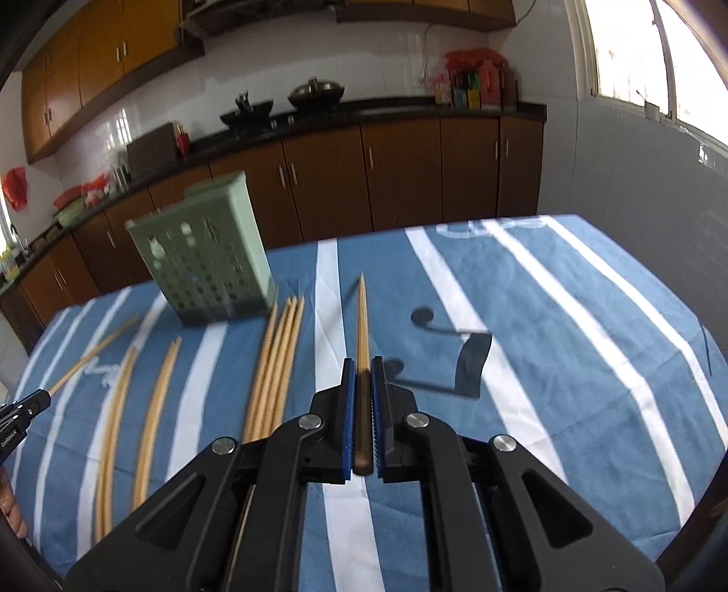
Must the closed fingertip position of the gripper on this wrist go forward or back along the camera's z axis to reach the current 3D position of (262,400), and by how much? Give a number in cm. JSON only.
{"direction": "forward", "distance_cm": 7.5}

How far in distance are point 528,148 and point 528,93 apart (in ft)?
1.444

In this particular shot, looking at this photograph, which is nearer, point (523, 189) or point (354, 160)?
point (354, 160)

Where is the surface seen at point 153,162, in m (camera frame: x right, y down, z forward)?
(-1.444, -0.913, 1.364)

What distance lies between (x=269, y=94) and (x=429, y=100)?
3.544 feet

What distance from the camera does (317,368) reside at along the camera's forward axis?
23.3 centimetres

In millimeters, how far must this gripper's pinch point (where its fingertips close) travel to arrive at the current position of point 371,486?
88

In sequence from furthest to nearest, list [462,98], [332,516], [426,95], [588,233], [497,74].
[426,95] → [462,98] → [497,74] → [588,233] → [332,516]

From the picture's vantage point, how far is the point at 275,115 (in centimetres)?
143.0

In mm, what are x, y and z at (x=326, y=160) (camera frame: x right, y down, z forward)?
(-180, -651, 1243)

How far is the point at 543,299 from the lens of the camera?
266 mm

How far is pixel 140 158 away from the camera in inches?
51.66

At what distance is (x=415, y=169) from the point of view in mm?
1345

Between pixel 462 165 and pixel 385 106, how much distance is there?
71.2cm

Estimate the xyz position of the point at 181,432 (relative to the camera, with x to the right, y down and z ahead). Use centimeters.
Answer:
(-15.6, 11.8, 18.3)

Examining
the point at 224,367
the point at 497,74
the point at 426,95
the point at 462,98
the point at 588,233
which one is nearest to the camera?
the point at 224,367

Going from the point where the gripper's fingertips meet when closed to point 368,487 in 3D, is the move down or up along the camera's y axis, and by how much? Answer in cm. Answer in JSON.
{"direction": "down", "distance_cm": 8.6}

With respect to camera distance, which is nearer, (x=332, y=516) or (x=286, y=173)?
(x=332, y=516)

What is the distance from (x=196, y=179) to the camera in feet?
3.721

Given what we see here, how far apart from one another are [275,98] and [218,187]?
1686 mm

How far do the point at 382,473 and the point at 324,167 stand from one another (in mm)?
1387

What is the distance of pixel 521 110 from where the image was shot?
134.3 cm

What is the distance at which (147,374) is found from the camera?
237 mm

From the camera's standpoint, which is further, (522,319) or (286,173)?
(286,173)

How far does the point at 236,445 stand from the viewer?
66 mm

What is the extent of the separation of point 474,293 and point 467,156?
136.9 cm

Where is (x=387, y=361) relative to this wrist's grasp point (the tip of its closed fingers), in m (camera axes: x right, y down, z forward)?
(0.019, 0.019, 0.102)
